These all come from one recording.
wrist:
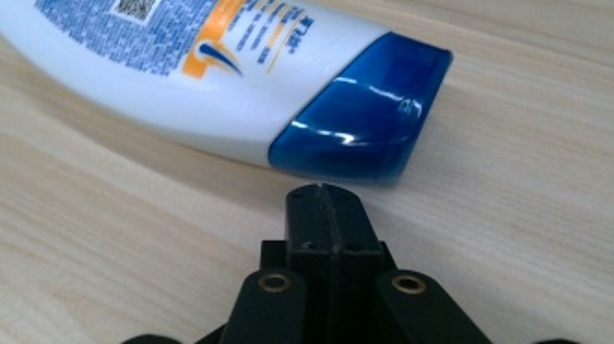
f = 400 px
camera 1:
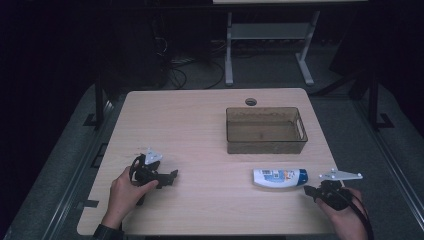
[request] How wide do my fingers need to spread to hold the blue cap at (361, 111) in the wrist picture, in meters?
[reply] ~0.029 metres
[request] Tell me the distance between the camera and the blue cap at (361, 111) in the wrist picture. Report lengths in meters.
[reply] ~0.109 metres
